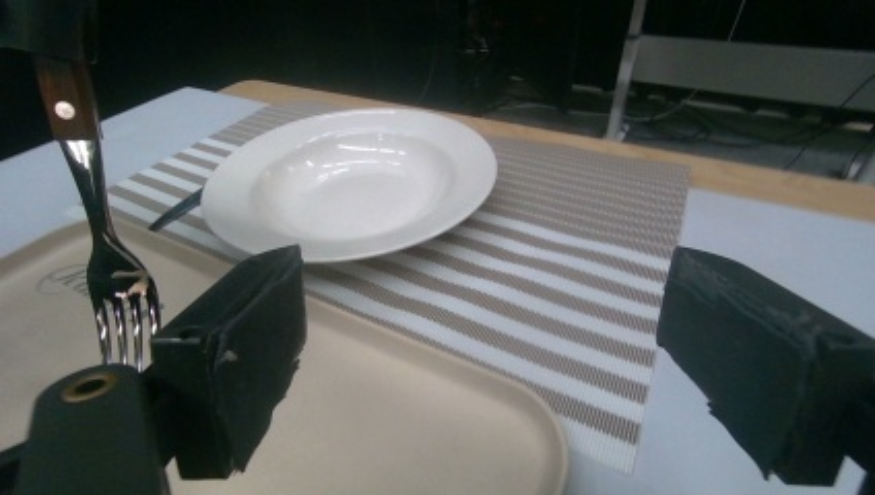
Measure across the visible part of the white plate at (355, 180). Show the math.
Actual size ≈ 20.6 cm
Edges: (204, 203), (496, 167)
Size in pixels = sqrt((496 - 204)^2 + (203 - 167)^2) = 294 px
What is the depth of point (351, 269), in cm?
29.8
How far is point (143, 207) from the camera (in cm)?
37.0
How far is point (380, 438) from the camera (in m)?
0.205
